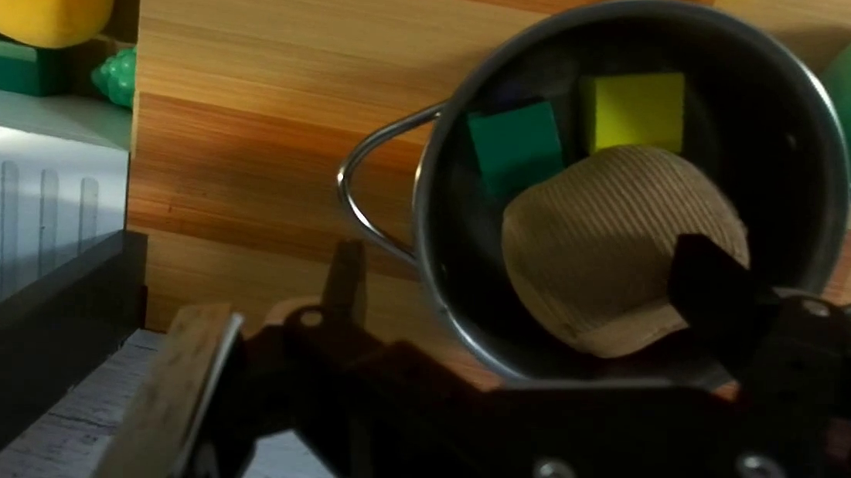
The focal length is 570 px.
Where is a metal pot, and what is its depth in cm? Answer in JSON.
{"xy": [427, 193], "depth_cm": 18.0}
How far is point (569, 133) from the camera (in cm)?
21.6
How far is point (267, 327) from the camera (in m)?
0.115
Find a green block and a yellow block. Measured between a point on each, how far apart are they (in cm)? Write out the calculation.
Green block: at (516, 142), depth ≈ 19.7 cm
Yellow block: at (638, 107), depth ≈ 19.6 cm
Gap in the image plane ≈ 4.4 cm
Depth gap = 19.7 - 19.6 = 0.1 cm
Distance = √(gap in the image plane² + depth gap²) = √(4.4² + 0.1²) = 4.4 cm
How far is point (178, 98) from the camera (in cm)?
25.3
